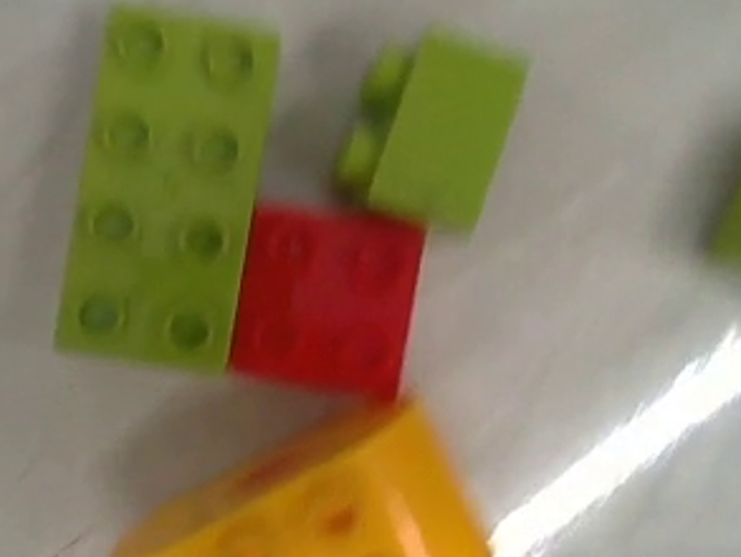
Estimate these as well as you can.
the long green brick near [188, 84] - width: 31 mm
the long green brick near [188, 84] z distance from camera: 177 mm
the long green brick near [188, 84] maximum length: 61 mm
